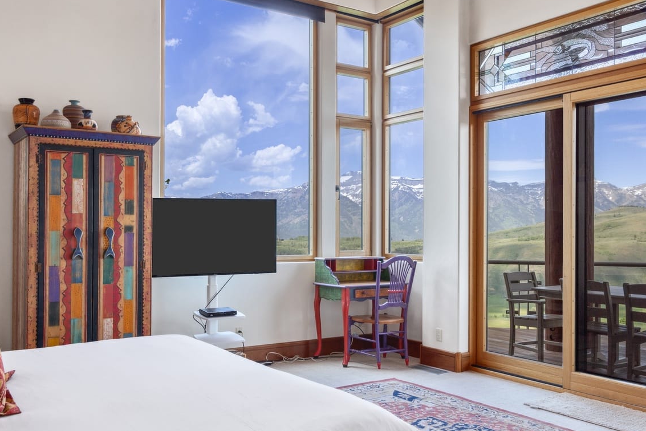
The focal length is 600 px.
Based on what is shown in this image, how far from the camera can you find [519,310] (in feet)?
15.6

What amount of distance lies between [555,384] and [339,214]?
2305 millimetres

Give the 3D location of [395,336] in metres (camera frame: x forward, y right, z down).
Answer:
(5.57, 0.66, 1.11)

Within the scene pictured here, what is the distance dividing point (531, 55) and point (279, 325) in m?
2.96

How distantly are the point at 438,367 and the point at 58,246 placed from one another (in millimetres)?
3177

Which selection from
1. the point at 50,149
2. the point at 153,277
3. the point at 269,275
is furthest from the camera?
the point at 269,275

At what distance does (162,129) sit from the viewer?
4684 millimetres

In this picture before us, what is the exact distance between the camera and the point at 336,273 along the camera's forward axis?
17.3ft

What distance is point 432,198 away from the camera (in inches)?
205

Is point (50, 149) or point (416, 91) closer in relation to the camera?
point (50, 149)

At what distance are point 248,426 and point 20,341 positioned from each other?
252 centimetres

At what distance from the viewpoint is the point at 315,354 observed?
5343 mm

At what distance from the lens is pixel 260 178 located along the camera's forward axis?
523cm

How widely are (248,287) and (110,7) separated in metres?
2.43

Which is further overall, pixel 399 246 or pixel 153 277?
pixel 399 246

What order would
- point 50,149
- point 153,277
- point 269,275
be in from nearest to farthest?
point 50,149 < point 153,277 < point 269,275

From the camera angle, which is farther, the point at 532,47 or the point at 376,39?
the point at 376,39

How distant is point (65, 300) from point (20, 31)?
6.16 feet

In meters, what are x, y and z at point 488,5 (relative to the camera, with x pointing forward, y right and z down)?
(4.95, 1.32, -1.68)

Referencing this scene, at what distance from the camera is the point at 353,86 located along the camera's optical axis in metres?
5.84

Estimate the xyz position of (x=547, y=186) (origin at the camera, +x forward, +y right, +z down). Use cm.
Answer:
(458, 165, -21)

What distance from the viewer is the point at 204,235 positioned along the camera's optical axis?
445cm

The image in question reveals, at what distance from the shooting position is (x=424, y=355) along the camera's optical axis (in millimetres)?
5236
